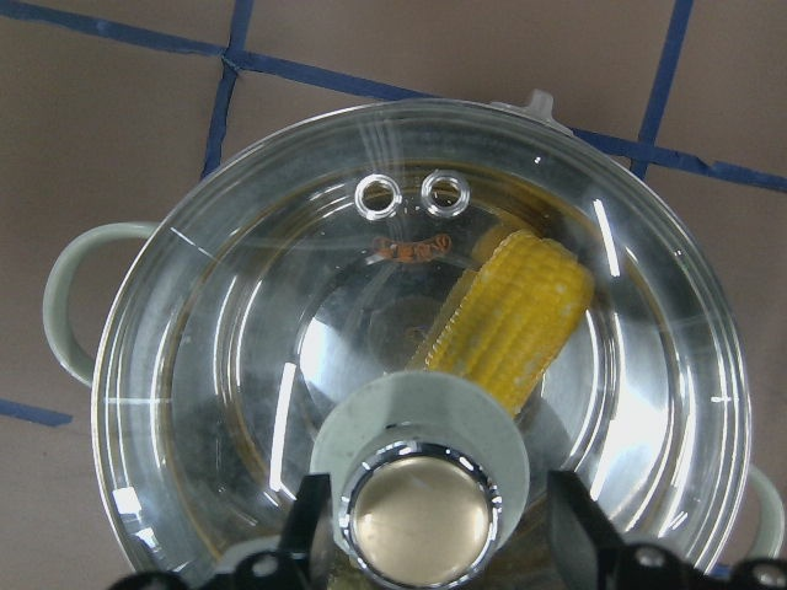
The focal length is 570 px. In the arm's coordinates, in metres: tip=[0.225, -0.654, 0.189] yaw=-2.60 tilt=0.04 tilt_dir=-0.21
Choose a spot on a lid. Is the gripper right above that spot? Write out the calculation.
Lid: at (449, 236)
Where the gripper would land: (439, 504)
Offset right in the image ~ 0.009 m
Offset up in the image ~ 0.077 m
Image right, in the arm's axes = (cos(yaw), sin(yaw)) = (cos(-2.60), sin(-2.60)) = (-0.857, -0.516)
Image up, in the arm's axes = (-sin(yaw), cos(yaw)) = (0.516, -0.857)
Move = offset right * image right + offset up * image up = 0.009 * (-0.857, -0.516) + 0.077 * (0.516, -0.857) = (0.032, -0.071) m
Target = tip + move = (0.225, -0.654) + (0.032, -0.071) = (0.257, -0.725) m
Distance to move = sqrt(0.032**2 + (-0.071)**2) = 0.078 m
Lined up (within 0.02 m)? 0.078 >= 0.02, so no
